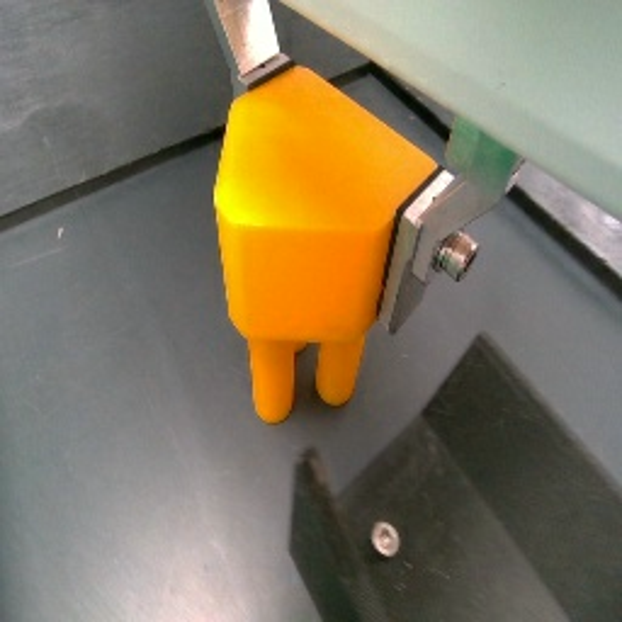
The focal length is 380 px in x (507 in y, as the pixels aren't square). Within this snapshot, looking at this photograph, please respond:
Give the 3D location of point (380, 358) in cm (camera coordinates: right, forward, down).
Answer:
(4.1, 20.2, 1.8)

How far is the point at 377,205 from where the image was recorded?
4.39 inches

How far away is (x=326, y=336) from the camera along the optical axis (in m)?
0.131

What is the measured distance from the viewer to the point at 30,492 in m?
0.161

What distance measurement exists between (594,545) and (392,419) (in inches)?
3.28

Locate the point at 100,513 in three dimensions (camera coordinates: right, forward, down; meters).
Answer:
(-0.086, 0.159, 0.063)

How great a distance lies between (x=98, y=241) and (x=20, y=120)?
69mm

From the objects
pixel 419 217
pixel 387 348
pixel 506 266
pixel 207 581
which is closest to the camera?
pixel 419 217

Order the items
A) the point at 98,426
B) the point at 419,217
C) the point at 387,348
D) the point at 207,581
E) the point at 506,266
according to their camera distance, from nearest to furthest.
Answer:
the point at 419,217 → the point at 207,581 → the point at 98,426 → the point at 387,348 → the point at 506,266

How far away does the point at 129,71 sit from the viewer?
24.7 cm

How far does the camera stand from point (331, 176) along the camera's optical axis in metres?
0.116

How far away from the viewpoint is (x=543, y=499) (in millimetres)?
150

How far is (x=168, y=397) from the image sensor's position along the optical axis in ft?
0.608

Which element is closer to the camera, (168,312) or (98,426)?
(98,426)

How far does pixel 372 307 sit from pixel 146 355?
0.125 metres

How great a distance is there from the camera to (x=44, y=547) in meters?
0.152

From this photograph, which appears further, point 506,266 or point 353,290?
point 506,266

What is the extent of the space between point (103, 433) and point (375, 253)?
0.141m

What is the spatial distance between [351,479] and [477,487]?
5.5 centimetres

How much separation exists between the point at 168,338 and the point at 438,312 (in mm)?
150

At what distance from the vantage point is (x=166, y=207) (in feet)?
0.806

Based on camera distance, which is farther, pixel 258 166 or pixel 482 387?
pixel 482 387

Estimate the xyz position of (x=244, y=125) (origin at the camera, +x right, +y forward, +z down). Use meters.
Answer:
(-0.020, 0.128, -0.048)
